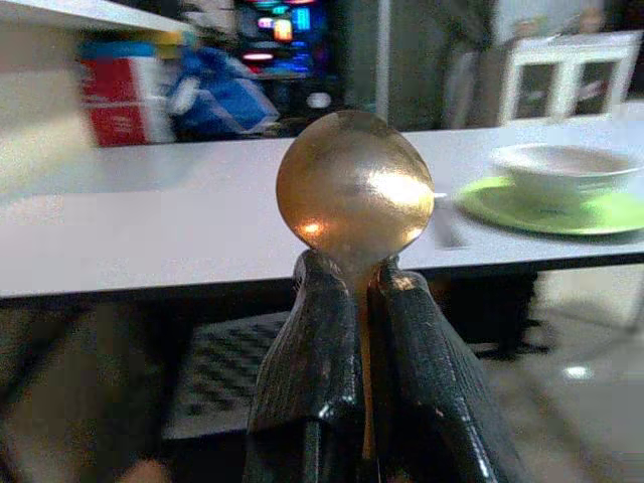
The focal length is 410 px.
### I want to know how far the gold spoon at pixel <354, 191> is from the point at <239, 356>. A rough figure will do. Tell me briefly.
Just about 90 centimetres.

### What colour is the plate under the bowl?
Bright green.

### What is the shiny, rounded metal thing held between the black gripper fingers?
It is a gold-coloured spoon.

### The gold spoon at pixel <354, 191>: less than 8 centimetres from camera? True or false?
False.

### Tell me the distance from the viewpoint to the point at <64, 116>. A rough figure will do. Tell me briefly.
Its depth is about 88 centimetres.

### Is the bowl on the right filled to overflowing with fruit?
No, no fruit is visible.

